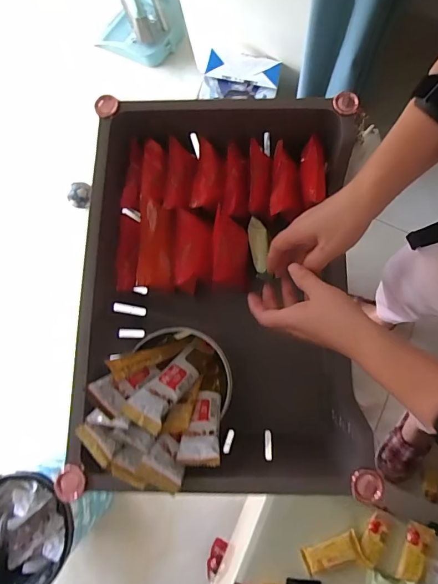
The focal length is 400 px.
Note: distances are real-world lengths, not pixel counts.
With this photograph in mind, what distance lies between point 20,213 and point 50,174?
0.20 meters

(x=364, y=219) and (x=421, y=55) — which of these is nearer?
(x=364, y=219)

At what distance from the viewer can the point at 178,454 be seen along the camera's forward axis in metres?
0.42

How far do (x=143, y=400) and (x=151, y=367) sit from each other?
0.07m

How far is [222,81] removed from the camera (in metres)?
1.04

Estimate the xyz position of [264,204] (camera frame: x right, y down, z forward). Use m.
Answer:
(0.060, -0.115, 0.498)

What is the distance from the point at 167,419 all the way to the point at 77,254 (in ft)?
4.96

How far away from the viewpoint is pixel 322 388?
0.57 m

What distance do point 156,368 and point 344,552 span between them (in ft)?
1.73

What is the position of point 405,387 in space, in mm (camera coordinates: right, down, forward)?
(144, 70, 307)

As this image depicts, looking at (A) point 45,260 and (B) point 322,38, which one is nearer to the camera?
(B) point 322,38

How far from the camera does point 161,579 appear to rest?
118.1 cm

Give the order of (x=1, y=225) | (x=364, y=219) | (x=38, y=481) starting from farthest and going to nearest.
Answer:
(x=1, y=225), (x=38, y=481), (x=364, y=219)

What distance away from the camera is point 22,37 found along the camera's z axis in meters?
1.50

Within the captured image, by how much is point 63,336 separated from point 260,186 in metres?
1.58

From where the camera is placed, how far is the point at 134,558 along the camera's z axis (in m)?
1.19

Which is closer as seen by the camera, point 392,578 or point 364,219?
point 364,219

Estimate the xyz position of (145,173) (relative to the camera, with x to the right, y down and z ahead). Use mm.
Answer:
(-87, -148, 490)

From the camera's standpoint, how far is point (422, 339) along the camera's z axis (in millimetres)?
1108

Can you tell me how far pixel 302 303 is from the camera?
378mm

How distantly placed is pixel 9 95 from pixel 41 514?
1435 millimetres

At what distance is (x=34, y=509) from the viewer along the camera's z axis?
38.07 inches

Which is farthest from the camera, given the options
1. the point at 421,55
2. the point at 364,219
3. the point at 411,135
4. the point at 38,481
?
the point at 421,55
